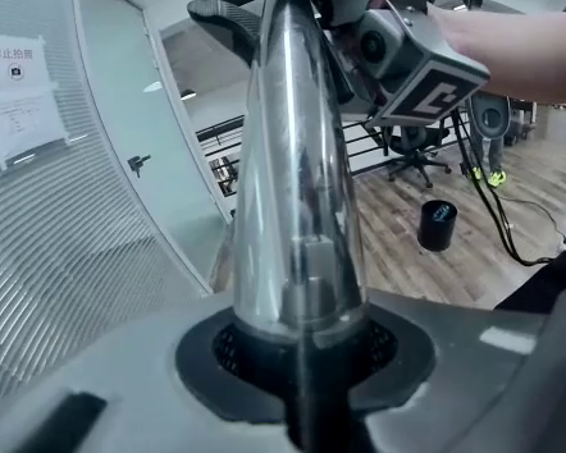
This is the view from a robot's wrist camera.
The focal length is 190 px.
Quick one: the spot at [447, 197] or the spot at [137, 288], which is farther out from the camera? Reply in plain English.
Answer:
The spot at [447, 197] is the more distant one.
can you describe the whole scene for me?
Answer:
a clear tapered piece sits on a grey and black base up close, with a grey device carrying a black and white marker and someone's bare arm near the top. behind it is an office with a wood-look floor, a black bin, an office chair and someone in bright yellow-green shoes. on the left there's a frosted door and a ribbed glass wall with paper signs on it.
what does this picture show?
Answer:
a close view of a clear, cone-shaped piece on a grey device, with an office room with a wood-look floor behind it.
